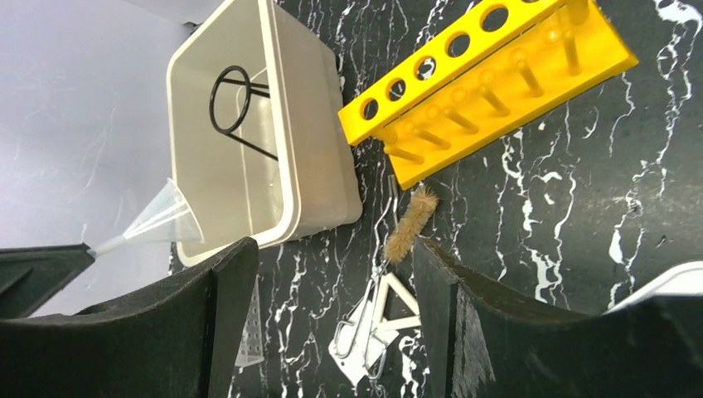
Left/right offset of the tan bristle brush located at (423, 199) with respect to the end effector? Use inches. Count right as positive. 3.3
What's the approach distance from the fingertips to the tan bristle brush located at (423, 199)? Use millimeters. 159
